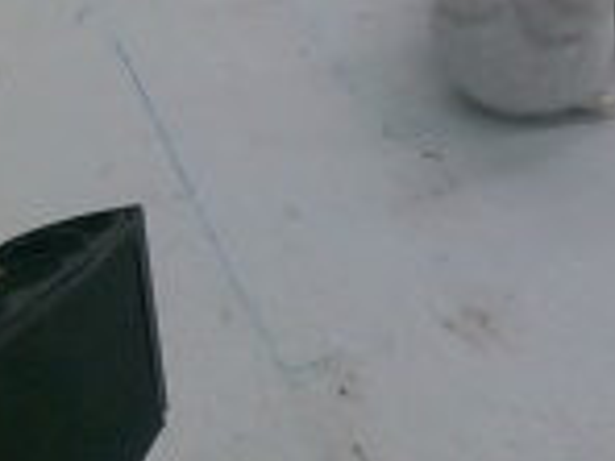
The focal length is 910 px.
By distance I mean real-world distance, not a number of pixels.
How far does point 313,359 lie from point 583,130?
0.345 feet

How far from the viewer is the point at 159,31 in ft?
0.91

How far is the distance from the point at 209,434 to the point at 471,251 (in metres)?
0.07

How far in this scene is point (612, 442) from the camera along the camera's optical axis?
0.18 m

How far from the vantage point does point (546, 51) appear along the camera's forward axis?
0.733 feet

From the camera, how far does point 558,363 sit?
0.19m

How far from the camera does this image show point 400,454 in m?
0.18

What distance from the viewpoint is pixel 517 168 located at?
0.23m

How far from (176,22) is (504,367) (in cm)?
15.0

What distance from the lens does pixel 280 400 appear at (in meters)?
0.19

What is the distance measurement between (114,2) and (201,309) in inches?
4.89

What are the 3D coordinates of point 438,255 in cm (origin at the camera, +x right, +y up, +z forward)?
(3.2, -0.6, 21.3)

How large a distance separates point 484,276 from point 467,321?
14 millimetres

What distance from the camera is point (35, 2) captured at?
287 mm

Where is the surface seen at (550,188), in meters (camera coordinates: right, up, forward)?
(0.063, 0.011, 0.228)

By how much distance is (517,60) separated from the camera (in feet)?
0.74

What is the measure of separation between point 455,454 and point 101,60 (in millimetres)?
153

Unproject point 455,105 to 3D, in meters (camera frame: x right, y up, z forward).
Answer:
(0.042, 0.035, 0.252)
